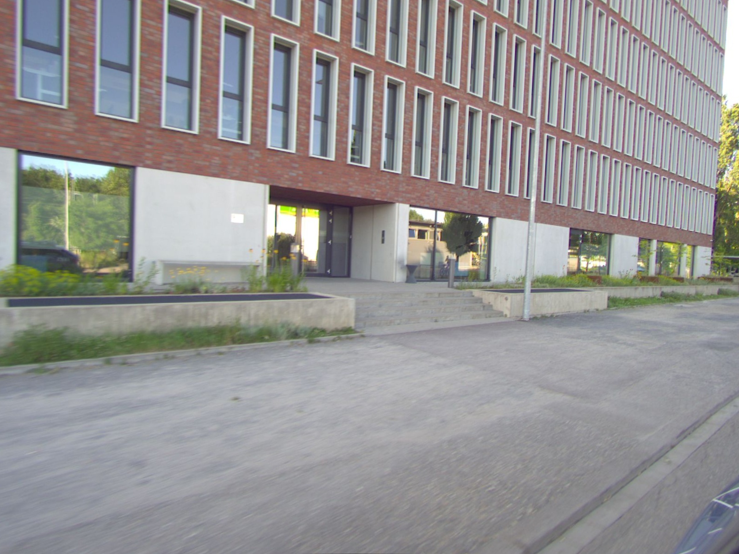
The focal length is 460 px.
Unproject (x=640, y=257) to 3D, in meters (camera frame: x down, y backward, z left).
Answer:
(-1.12, -27.52, -15.99)

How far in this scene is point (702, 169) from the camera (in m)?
33.1

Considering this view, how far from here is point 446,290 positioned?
12.4 metres

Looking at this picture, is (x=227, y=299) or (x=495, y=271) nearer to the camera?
(x=227, y=299)

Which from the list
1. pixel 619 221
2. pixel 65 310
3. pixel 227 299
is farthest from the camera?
pixel 619 221

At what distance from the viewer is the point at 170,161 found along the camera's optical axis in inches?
424

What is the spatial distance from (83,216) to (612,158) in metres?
24.6

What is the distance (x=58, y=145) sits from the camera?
9.39 m

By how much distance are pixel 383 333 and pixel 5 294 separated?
6126 millimetres

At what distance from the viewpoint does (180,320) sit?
6.88 meters

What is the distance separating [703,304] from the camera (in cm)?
1870

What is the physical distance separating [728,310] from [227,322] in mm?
17654

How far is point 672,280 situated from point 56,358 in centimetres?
2662

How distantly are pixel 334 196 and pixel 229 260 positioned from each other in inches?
180

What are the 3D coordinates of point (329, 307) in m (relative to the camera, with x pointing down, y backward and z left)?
(0.54, -8.56, 0.76)

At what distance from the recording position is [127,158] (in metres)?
10.2

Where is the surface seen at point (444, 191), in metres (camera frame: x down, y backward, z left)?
(-3.01, -16.74, -2.74)

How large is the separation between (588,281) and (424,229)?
323 inches

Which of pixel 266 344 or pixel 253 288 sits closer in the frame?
pixel 266 344

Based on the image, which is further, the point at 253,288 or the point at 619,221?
the point at 619,221

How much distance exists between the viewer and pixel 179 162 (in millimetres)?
10917

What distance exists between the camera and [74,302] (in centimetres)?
638

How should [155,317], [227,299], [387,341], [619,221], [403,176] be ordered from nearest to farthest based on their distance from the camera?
[155,317]
[227,299]
[387,341]
[403,176]
[619,221]
